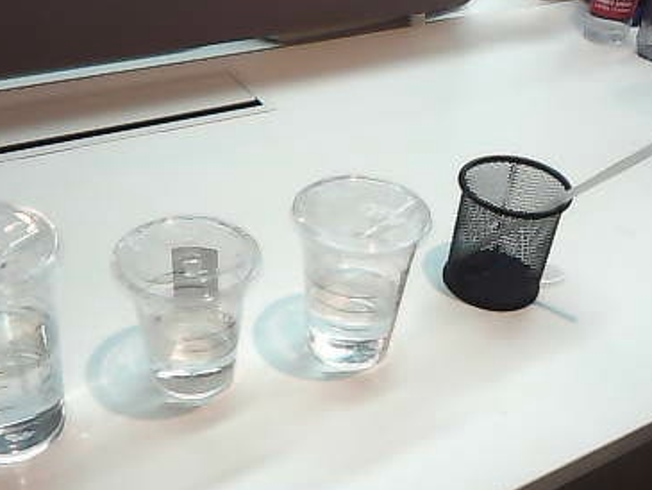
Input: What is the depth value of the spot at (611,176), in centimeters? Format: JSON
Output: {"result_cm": 87.1}
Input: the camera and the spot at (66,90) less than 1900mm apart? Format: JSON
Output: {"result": true}
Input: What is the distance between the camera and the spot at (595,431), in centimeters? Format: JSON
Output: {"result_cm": 57.3}
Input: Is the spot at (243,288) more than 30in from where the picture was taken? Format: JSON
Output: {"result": false}
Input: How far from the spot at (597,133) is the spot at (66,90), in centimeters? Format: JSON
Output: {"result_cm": 61.6}
